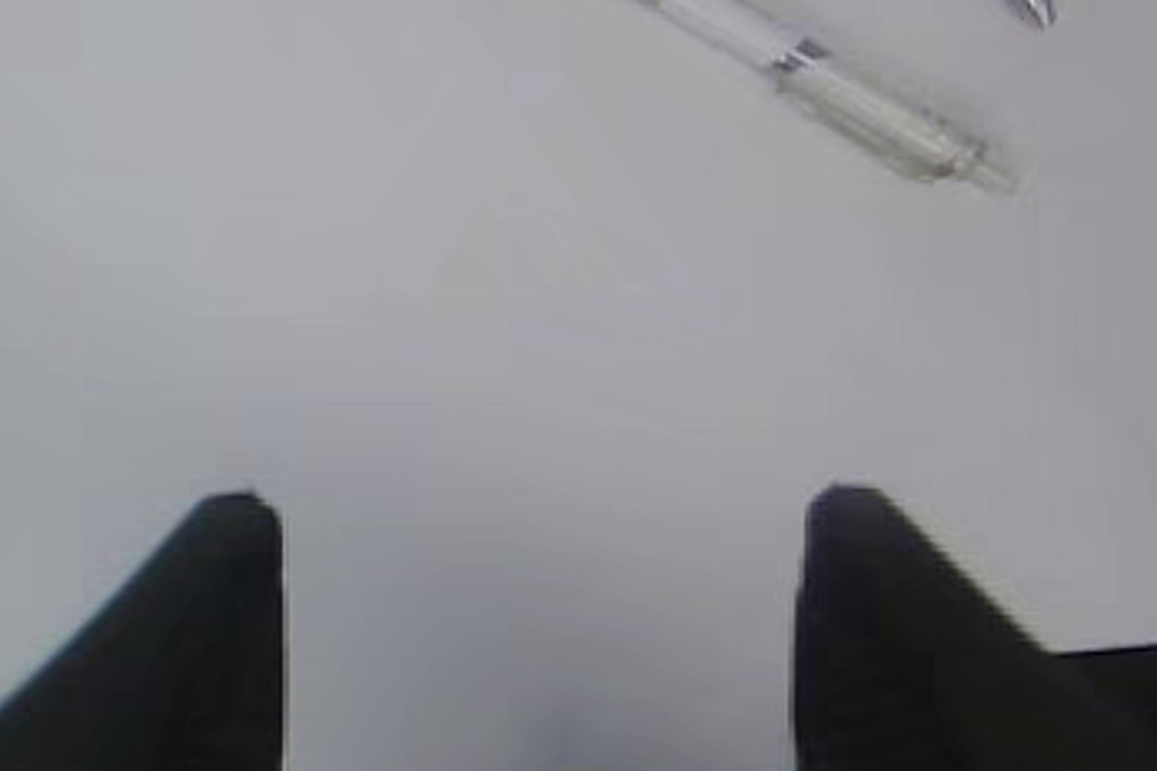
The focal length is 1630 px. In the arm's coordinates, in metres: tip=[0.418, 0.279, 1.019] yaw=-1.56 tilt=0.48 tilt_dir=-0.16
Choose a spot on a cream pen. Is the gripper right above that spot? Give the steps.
Cream pen: at (736, 21)
Spot straight below the gripper: (422, 432)
Gap right in the picture ≈ 0.069 m
Gap up in the picture ≈ 0.094 m
Picture right, in the arm's axes = (cos(yaw), sin(yaw)) = (cos(-1.56), sin(-1.56)) = (0.011, -1.000)
Picture up, in the arm's axes = (-sin(yaw), cos(yaw)) = (1.000, 0.011)
Move = gap right × picture right + gap up × picture up = 0.069 × (0.011, -1.000) + 0.094 × (1.000, 0.011) = (0.095, -0.068) m
Target = tip + move = (0.418, 0.279) + (0.095, -0.068) = (0.513, 0.211) m
Distance to move = √(0.095² + (-0.068)²) = 0.117 m
Lined up (within 0.02 m)? 0.117 ≥ 0.02, so no
